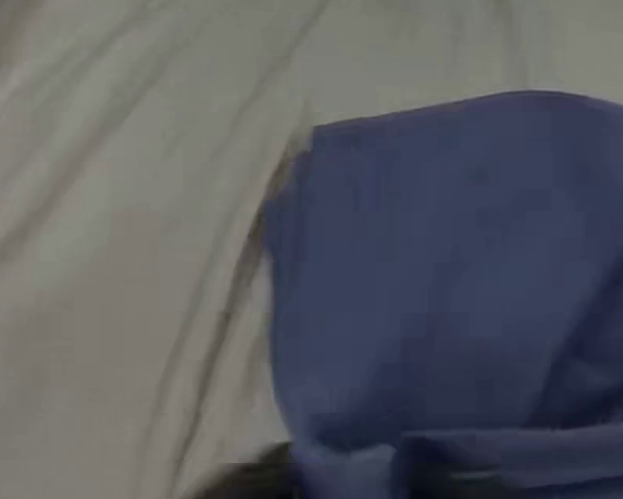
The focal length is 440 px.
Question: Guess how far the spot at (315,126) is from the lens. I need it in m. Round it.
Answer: 0.18 m

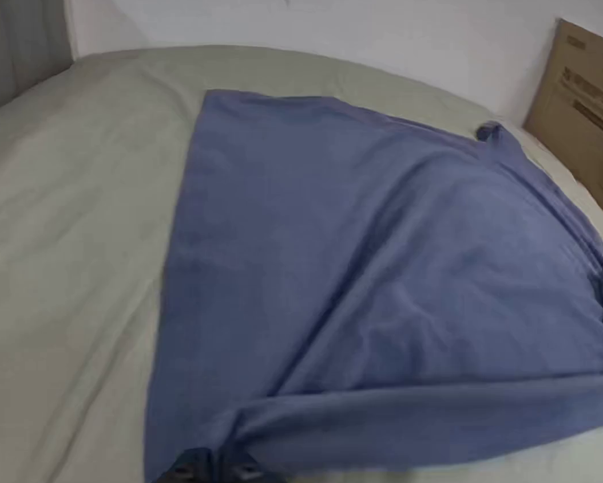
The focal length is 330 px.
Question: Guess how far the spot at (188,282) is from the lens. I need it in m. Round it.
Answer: 0.18 m

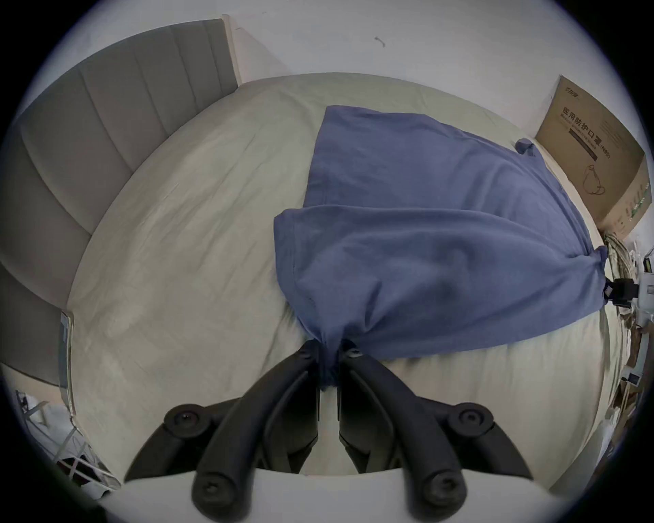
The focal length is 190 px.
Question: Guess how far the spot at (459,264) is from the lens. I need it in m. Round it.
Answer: 0.13 m

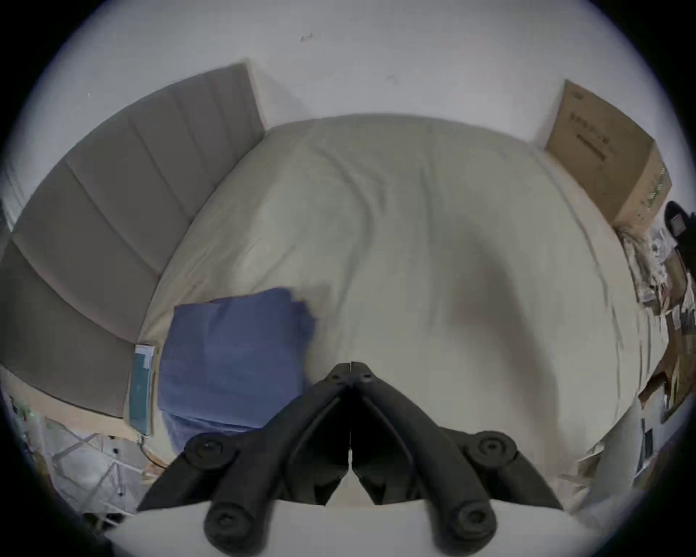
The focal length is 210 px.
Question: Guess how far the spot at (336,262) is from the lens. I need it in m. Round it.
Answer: 0.30 m

